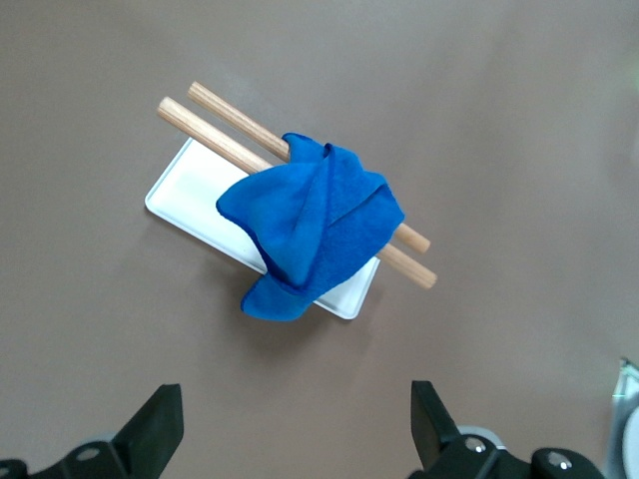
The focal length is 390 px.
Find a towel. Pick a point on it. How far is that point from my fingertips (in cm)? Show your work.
Where the fingertips would meet: pixel (298, 390), depth ≈ 16.4 cm
Towel: pixel (318, 215), depth ≈ 25.4 cm
Ahead = object depth - fingertip depth = 25.4 - 16.4 = 9.0 cm
Right of the fingertips ≈ 0.7 cm
Down from the fingertips ≈ -8.1 cm
Distance = sqrt(ahead^2 + right^2 + down^2) = sqrt(9.0^2 + 0.7^2 + (-8.1)^2) = 12.1 cm
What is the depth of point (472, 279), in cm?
48.2
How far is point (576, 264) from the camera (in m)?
0.555
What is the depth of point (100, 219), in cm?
35.2
